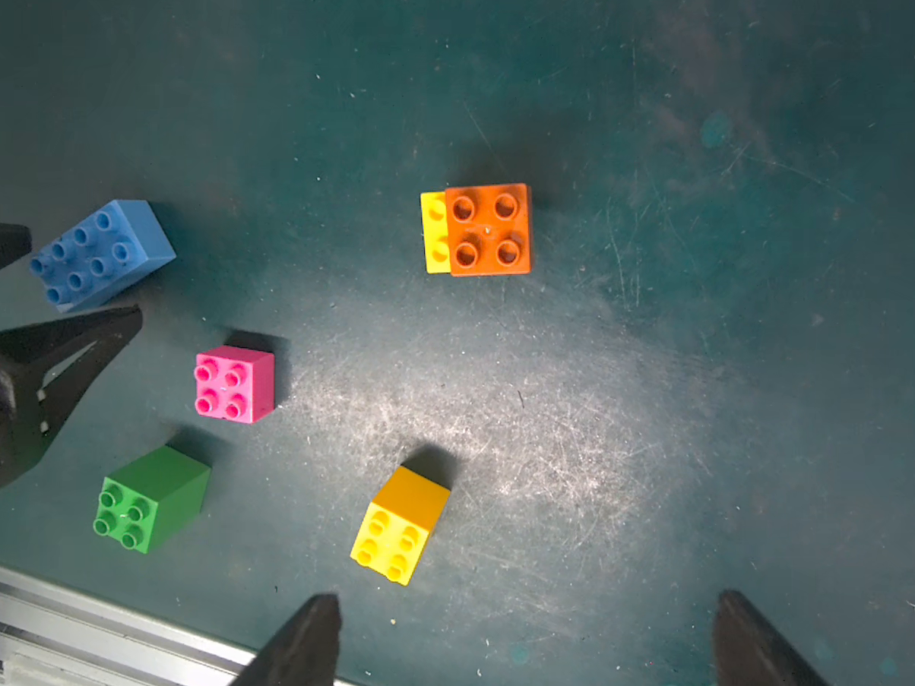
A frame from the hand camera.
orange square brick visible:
1
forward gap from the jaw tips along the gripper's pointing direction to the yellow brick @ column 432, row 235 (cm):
15.1
